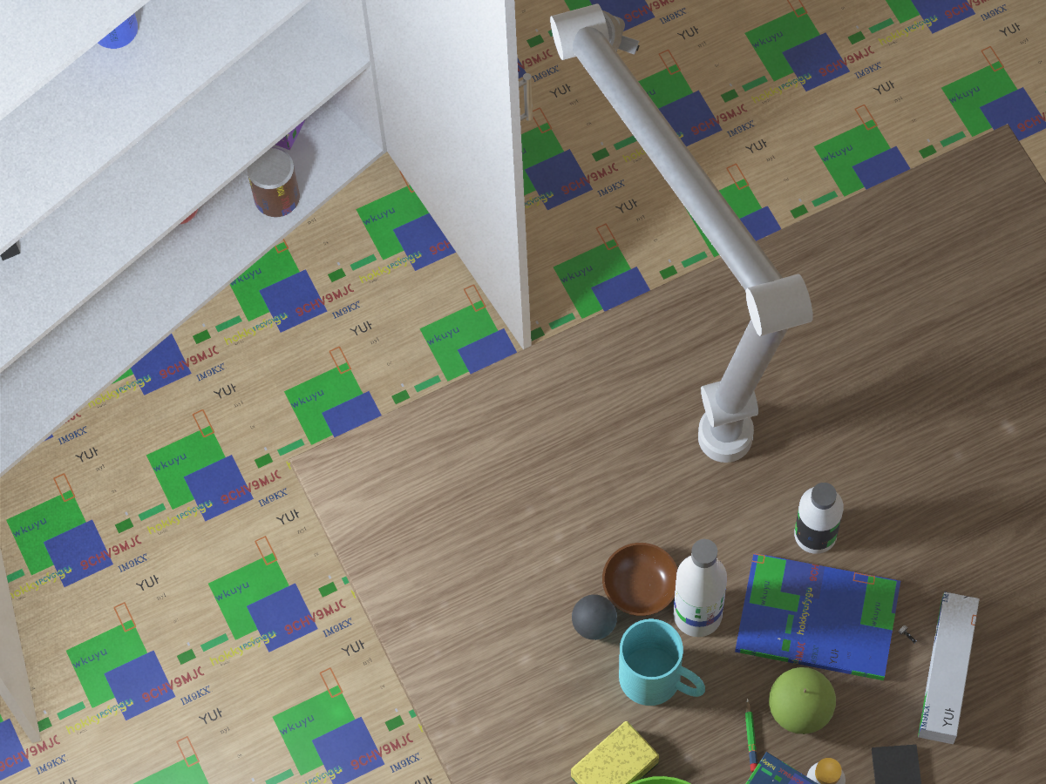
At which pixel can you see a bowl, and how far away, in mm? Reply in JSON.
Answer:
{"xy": [640, 578], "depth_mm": 3552}

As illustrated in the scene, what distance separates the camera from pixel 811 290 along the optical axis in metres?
3.701

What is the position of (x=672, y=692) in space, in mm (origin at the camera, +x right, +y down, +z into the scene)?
(181, 365, 3483)

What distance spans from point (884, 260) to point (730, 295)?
8.08 inches

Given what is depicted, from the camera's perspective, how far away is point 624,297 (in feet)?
14.982

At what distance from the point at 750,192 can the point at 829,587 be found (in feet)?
4.062

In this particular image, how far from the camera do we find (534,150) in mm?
4671

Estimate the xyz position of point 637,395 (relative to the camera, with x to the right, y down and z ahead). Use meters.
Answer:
(0.146, 0.004, 3.651)

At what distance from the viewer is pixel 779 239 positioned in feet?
12.237

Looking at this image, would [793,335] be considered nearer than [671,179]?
No

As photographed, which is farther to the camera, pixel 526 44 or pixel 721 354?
pixel 526 44

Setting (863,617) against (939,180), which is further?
(939,180)

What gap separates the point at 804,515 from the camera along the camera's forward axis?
347.7 centimetres

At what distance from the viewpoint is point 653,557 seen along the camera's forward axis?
11.656ft

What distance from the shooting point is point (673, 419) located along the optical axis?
3637 millimetres

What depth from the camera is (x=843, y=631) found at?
3.508 m

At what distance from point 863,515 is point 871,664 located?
0.652 feet

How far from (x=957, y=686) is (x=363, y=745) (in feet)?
3.760
